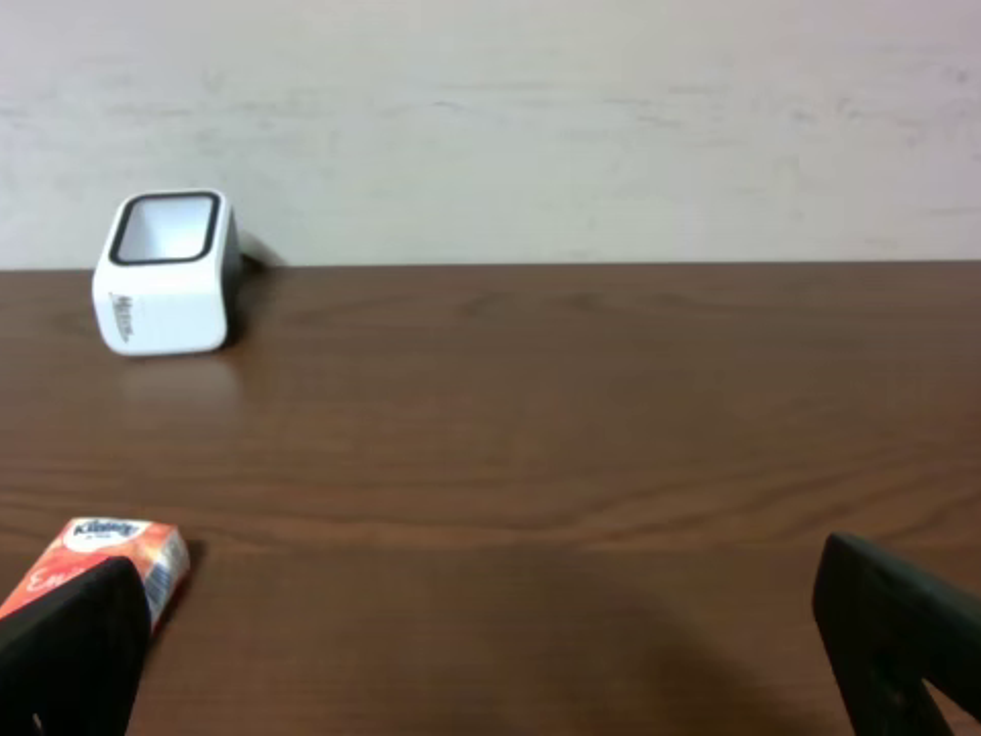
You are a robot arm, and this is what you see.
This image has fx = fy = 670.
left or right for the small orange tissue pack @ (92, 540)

In the photo, the small orange tissue pack @ (92, 540) is found to the left of the gripper.

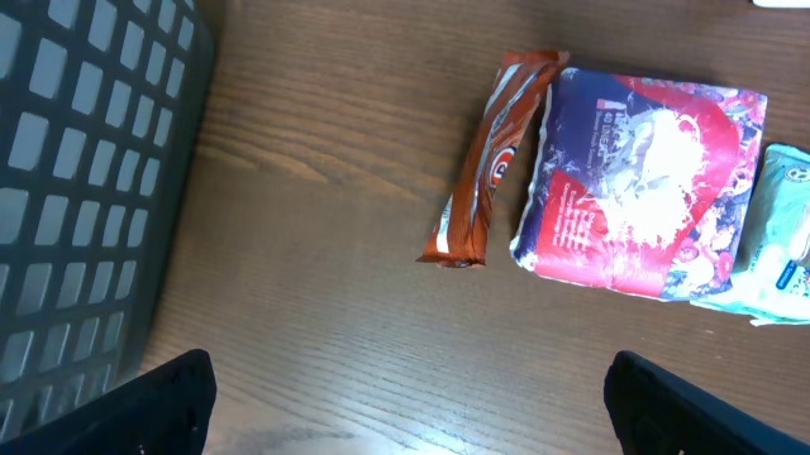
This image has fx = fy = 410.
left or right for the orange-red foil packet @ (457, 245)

In the photo, the orange-red foil packet @ (457, 245) is found to the right of the gripper.

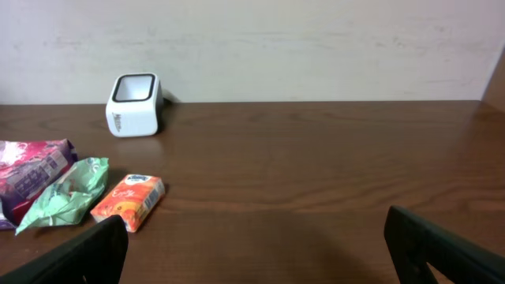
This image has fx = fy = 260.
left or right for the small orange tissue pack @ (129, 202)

In the photo, the small orange tissue pack @ (129, 202) is found to the left of the gripper.

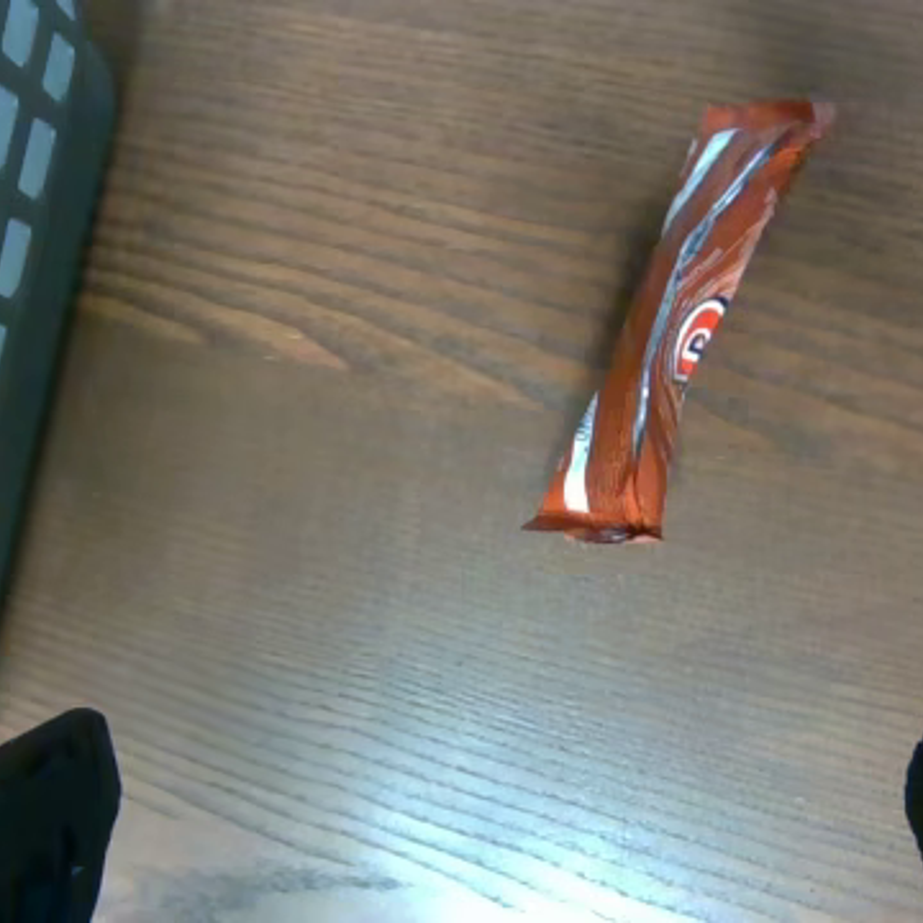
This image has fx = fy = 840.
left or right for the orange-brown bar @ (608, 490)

In the photo, the orange-brown bar @ (608, 490) is found to the right of the gripper.

